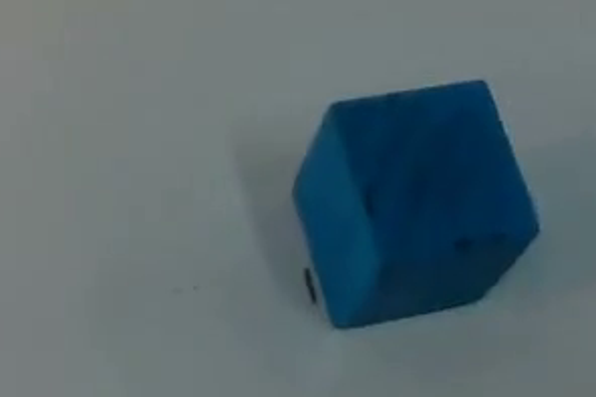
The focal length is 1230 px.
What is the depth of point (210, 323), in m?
0.36
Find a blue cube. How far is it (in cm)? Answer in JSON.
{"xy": [417, 214], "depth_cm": 33.3}
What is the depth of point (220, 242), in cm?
37.5
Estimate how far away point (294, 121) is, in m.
0.40
